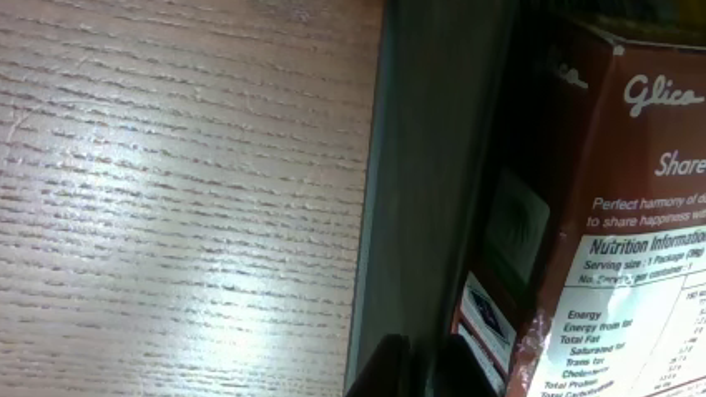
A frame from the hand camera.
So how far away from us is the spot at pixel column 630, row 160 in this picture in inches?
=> Approximately 2.9 inches
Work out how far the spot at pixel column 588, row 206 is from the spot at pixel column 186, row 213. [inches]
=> Approximately 4.4 inches
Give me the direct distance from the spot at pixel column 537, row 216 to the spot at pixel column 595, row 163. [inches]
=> Approximately 0.5 inches
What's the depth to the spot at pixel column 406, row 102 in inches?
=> Approximately 4.7 inches
